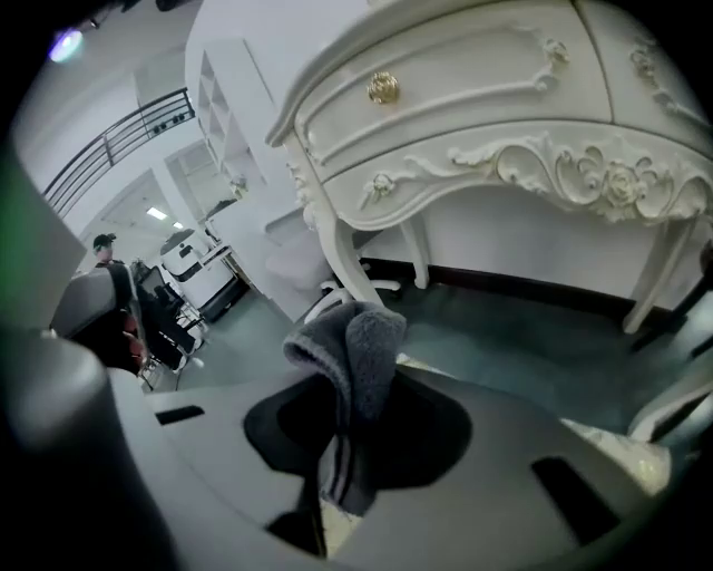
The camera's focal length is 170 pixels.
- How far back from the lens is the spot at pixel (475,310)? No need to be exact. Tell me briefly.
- From where the picture was taken, the spot at pixel (475,310) is about 24 inches away.
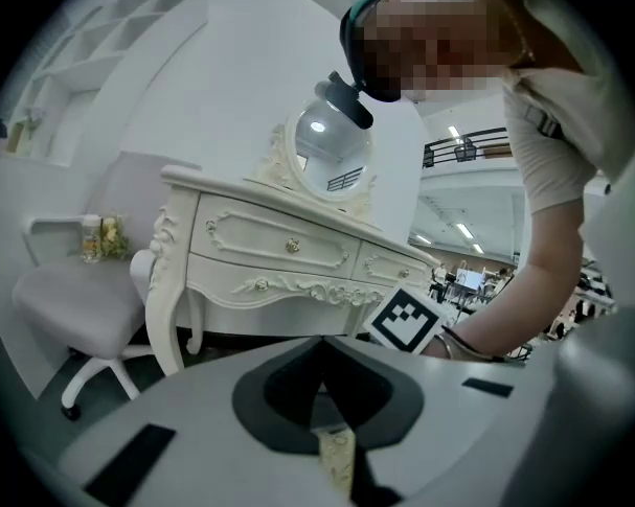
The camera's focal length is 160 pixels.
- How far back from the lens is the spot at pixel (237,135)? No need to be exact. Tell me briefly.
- From where the picture was taken, the spot at pixel (237,135) is about 22 inches away.
